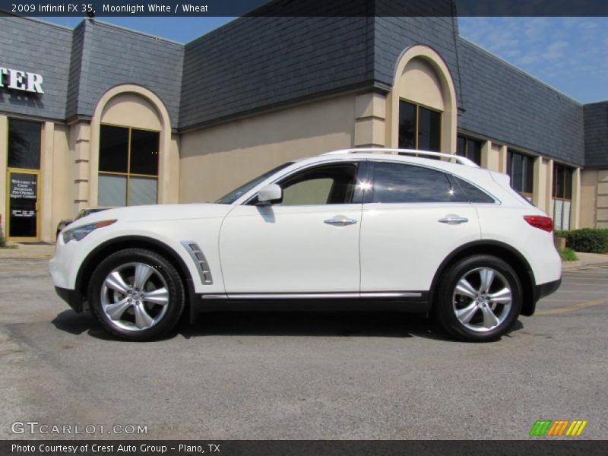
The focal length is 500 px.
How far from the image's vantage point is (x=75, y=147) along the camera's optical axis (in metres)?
17.1

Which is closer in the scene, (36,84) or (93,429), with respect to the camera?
(93,429)

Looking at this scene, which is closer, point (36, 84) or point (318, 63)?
point (318, 63)

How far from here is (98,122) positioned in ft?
55.5

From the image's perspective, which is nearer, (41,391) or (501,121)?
(41,391)

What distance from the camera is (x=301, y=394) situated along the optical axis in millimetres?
3387

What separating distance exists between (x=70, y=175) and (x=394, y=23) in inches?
477

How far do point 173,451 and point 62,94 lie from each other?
1754 centimetres

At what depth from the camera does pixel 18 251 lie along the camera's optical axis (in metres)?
13.7

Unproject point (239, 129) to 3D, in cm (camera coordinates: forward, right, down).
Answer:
(1603, -205, -315)

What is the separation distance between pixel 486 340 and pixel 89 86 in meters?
15.9

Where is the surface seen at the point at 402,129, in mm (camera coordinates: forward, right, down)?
(13031, 2558, -2558)

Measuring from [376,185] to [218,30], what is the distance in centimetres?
1421

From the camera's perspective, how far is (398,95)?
40.7ft

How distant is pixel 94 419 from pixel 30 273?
7.77 meters

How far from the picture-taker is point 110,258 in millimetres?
4488

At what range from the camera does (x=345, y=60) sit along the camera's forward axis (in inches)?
485

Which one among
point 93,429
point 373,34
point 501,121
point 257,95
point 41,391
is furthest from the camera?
point 501,121

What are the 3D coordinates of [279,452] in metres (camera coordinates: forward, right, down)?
(2.61, -0.13, 1.17)

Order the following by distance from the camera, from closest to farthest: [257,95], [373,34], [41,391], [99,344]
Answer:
[41,391]
[99,344]
[373,34]
[257,95]

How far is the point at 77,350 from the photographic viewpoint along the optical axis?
428cm

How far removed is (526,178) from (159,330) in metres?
20.1

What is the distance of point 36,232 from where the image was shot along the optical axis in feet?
56.4
